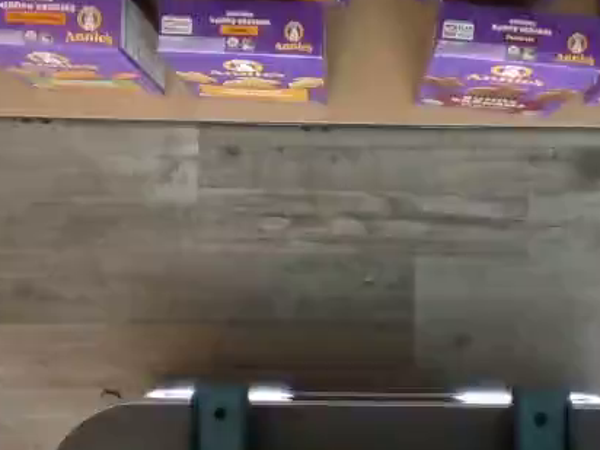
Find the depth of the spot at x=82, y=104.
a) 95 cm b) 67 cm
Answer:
a
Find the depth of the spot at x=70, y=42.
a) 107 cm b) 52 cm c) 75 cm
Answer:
c
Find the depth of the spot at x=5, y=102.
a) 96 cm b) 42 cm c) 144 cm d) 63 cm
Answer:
a
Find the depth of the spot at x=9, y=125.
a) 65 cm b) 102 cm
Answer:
b
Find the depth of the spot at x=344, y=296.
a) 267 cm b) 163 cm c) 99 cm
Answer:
c
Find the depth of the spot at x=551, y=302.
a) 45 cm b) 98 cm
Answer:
b
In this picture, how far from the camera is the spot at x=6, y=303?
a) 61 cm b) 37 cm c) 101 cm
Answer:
c
